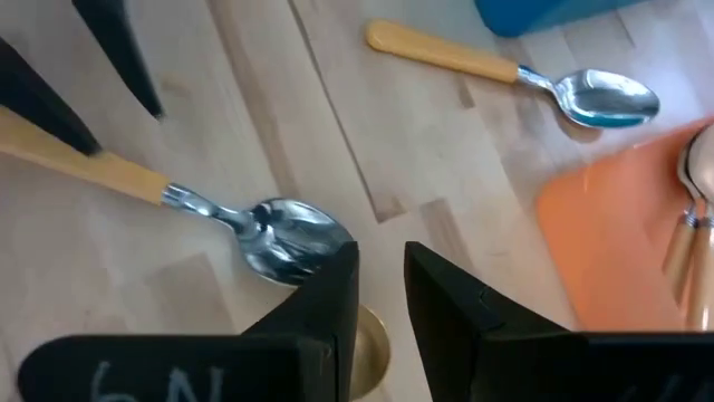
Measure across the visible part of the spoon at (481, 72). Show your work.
Actual size: about 18.3 cm
Edge pixels: (372, 47), (657, 113)
Size in the image = sqrt((657 - 372)^2 + (113 - 47)^2) = 293 px
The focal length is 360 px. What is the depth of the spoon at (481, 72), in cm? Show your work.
Depth = focal length * actual size / size in the image = 360 * 18.3 / 293 = 22.5 cm
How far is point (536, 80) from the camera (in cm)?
22.7
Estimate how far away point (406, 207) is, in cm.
20.4
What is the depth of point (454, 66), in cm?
21.9
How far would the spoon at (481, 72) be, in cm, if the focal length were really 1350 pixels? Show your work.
Depth = focal length * actual size / size in the image = 1350 * 18.3 / 293 = 84.3 cm
